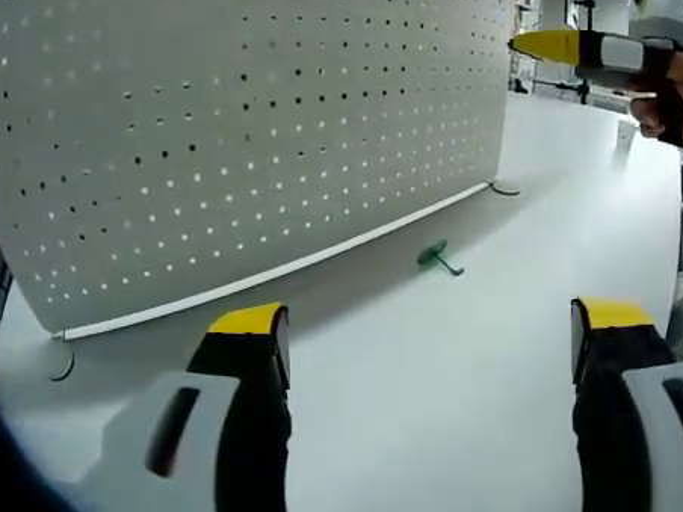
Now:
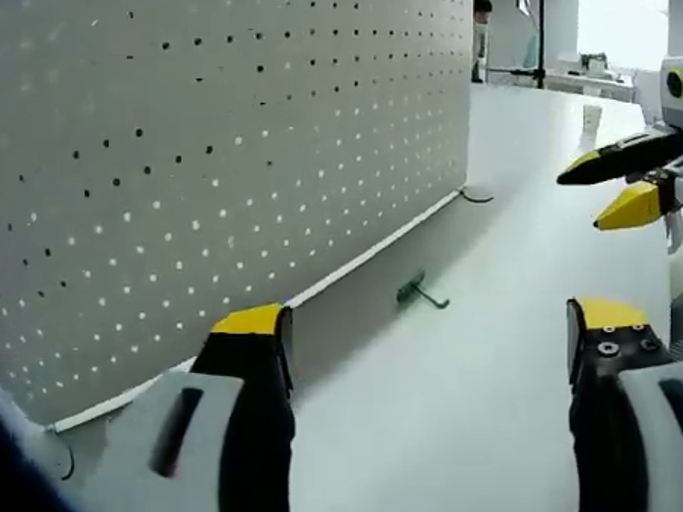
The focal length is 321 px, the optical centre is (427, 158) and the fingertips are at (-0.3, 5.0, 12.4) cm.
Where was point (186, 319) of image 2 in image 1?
[201, 254]
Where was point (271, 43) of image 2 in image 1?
[332, 25]
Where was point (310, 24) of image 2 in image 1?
[366, 14]
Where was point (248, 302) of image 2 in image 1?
[261, 254]
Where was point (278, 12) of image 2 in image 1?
[340, 0]
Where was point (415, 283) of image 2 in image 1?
[436, 251]
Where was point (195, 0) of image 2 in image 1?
out of view
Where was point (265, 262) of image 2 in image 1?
[283, 215]
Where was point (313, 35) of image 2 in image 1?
[368, 23]
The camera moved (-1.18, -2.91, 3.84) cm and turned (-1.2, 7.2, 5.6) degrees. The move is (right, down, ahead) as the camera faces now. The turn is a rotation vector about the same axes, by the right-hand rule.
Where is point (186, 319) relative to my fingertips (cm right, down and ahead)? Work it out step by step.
In image 1: (201, 254)
Lens distortion: too large to triangulate
Depth by eye ≈ 18.3 cm
Right of the camera ≈ -19.9 cm
Down from the camera ≈ 13.4 cm
Offset = (right, down, depth) - fingertips = (-19.9, 13.4, 18.3) - (-0.3, 5.0, 12.4) = (-19.6, 8.4, 5.9) cm
Would closing now pinch that exact spot? no
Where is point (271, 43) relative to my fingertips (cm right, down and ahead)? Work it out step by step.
In image 1: (332, 25)
Lens distortion: noticeable, but triangulation still works here
Without the rotation = (332, 25) rotated by (1.2, -7.2, -5.6) degrees = (271, 23)
Parallax in y = 23 - 43 = -20 px
Pixels from centre = 23 - 158 = -135 px
Depth = (focal length * move down - pixels from centre * move ahead) / parallax = (321 * (-2.91) - (-135) * 3.84) / (-20) = (-934.11 - (-518.4)) / (-20) = -415.71 / (-20) = 20.8 cm
Right of the camera ≈ -11.7 cm
Down from the camera ≈ -8.6 cm
Offset = (right, down, depth) - fingertips = (-11.7, -8.6, 20.8) - (-0.3, 5.0, 12.4) = (-11.4, -13.6, 8.4) cm
Would closing now pinch that exact spot? no
